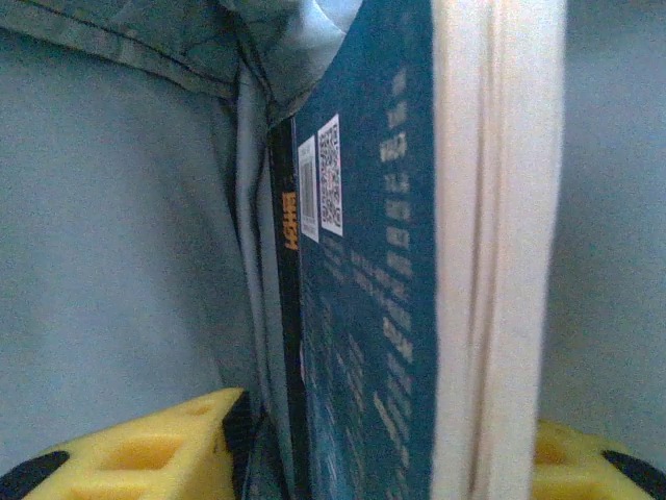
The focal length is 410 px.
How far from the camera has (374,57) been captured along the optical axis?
0.060 metres

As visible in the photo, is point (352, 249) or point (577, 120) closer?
point (352, 249)

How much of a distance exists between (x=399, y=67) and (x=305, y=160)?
0.074 meters

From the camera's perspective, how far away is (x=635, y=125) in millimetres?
96

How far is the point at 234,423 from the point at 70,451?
0.027m

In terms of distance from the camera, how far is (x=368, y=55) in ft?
0.205

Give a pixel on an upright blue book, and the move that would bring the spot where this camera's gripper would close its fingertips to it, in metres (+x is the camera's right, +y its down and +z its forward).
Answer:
(364, 260), offset (0.005, -0.034, -0.021)

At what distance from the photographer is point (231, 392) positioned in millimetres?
86

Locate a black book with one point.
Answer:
[283, 271]

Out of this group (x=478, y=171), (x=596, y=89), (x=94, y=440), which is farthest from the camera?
(x=596, y=89)

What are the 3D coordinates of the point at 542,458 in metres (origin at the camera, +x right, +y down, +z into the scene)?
(0.035, 0.034, 0.067)

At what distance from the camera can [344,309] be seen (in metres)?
0.089

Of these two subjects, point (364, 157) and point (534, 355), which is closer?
point (534, 355)

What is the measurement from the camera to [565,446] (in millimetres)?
65

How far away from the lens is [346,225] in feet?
0.272

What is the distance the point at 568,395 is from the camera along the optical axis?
0.118m

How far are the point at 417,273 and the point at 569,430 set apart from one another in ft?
0.148

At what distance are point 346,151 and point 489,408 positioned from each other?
2.05 inches

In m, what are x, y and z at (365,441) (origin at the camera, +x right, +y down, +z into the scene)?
(0.006, 0.036, 0.078)
